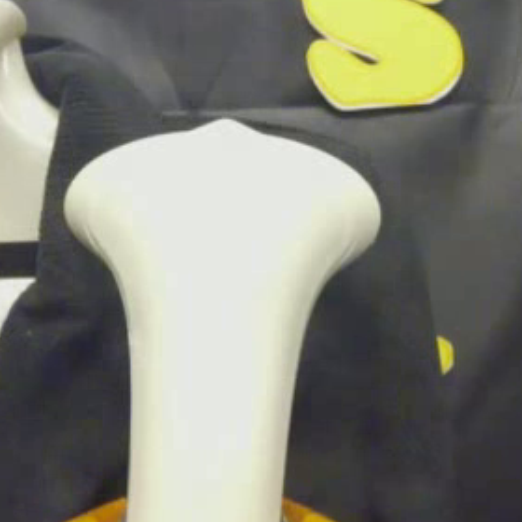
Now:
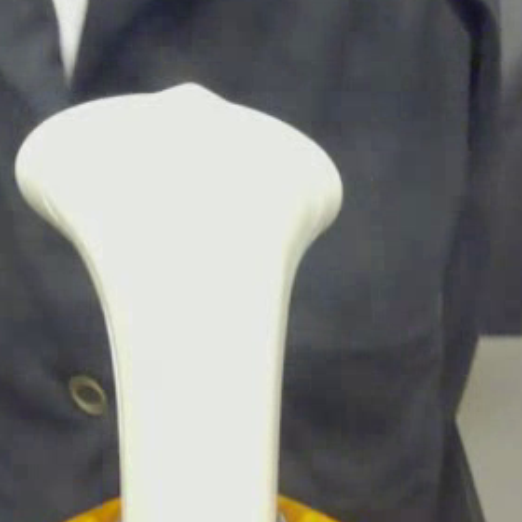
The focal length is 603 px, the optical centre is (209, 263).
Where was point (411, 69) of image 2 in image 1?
out of view
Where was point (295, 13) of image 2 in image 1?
out of view
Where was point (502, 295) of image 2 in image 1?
out of view
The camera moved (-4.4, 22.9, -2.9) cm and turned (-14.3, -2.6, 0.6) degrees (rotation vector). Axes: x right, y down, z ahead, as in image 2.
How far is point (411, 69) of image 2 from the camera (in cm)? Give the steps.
Match in image 1: out of view, so can't triangulate
Depth by eye ≈ 27.6 cm
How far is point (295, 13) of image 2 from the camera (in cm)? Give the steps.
Match in image 1: out of view, so can't triangulate
Depth by eye ≈ 27.3 cm
